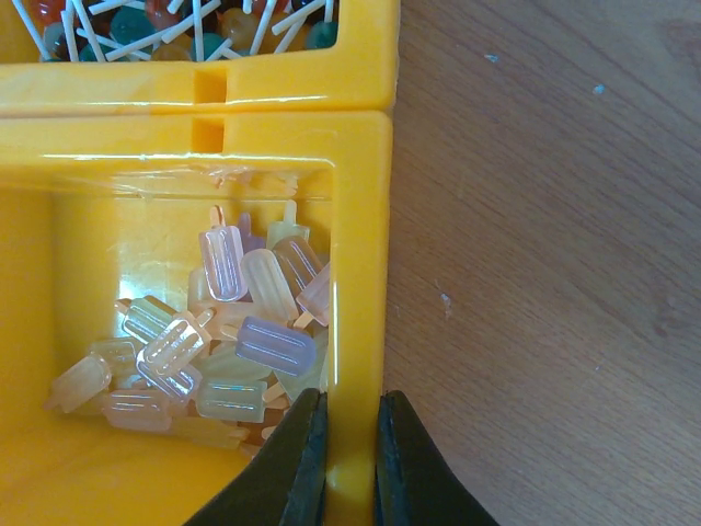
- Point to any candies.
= (237,329)
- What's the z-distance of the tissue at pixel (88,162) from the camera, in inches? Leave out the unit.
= Not in the image
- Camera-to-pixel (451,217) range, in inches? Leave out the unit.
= 5.8
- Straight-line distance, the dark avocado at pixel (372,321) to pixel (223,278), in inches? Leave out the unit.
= Not in the image
